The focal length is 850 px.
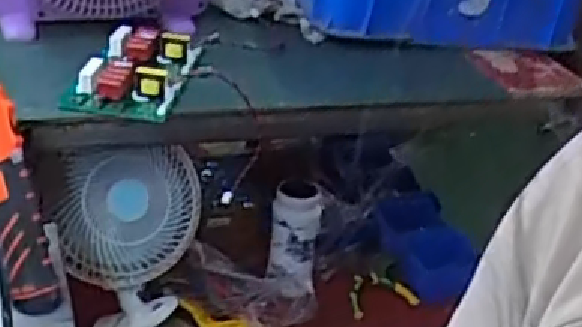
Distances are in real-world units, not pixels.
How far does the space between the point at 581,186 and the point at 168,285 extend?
98.5 cm

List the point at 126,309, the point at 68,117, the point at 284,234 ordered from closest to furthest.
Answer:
the point at 68,117
the point at 126,309
the point at 284,234

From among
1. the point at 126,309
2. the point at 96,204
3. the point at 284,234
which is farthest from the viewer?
the point at 284,234

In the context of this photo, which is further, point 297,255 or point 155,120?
point 297,255

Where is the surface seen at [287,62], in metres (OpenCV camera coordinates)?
(-0.005, -0.127, 1.069)

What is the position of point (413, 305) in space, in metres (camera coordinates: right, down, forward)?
(0.187, 0.217, 1.303)

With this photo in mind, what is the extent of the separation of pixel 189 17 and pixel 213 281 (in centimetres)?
37.7

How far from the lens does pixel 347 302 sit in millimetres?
1309

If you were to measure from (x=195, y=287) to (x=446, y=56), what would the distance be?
480mm

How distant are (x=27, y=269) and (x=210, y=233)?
0.690 meters

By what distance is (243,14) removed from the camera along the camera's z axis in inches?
47.54

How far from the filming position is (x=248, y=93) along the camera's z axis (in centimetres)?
95.6

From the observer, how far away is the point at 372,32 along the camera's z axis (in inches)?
45.82

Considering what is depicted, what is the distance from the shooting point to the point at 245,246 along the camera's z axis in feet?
4.519

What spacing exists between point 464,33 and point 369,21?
5.73 inches

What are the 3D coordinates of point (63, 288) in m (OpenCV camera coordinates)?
(-0.195, 0.107, 0.728)

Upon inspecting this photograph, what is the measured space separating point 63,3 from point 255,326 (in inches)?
19.25

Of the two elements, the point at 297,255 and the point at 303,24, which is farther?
the point at 297,255

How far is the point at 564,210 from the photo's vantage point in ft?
0.910

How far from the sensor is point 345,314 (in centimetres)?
128.5

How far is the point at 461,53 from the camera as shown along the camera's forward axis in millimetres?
1191

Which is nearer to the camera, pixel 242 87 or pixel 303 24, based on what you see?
pixel 242 87

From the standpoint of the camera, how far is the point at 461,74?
3.831 feet
